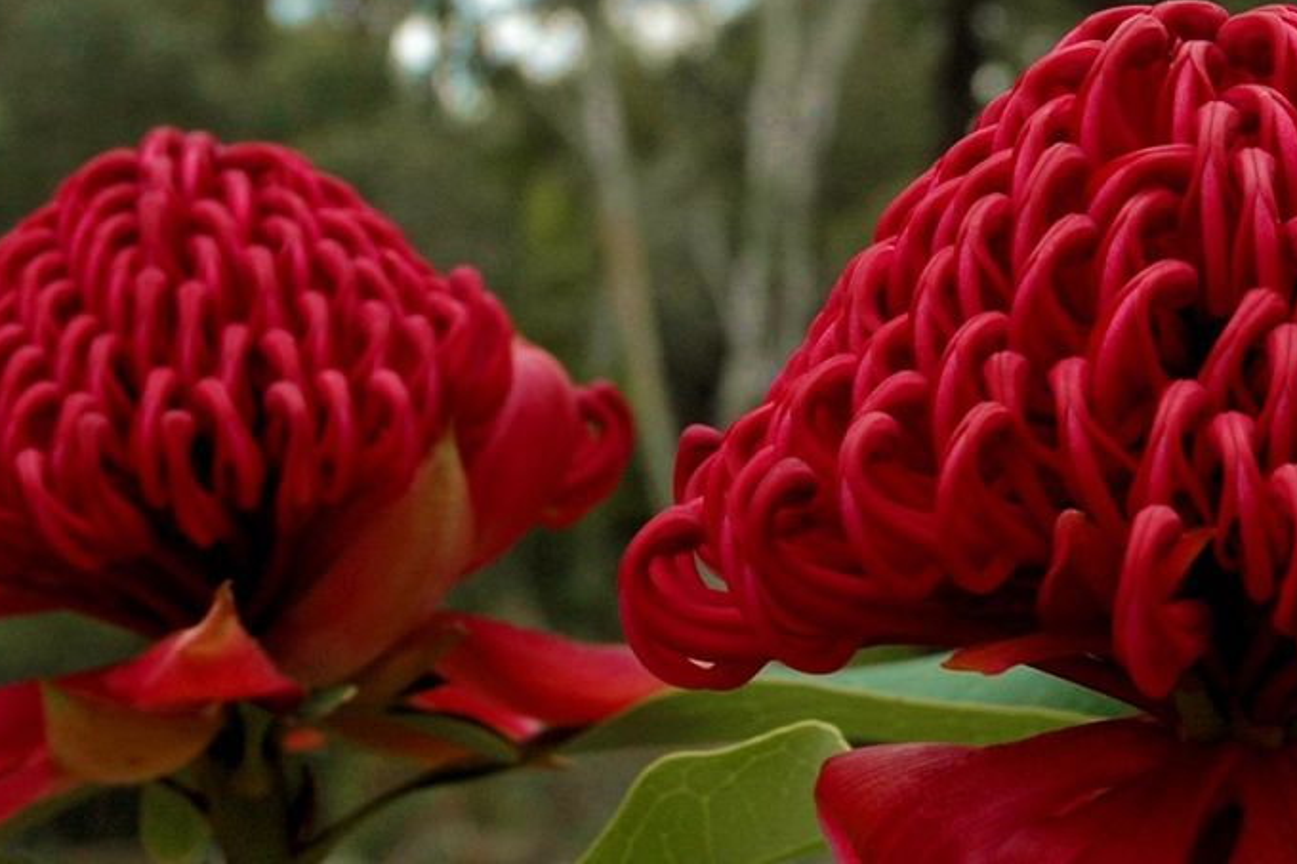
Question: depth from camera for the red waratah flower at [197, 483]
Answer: Approximately 42.5 cm

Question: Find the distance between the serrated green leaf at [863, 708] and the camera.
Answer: Approximately 40.1 cm

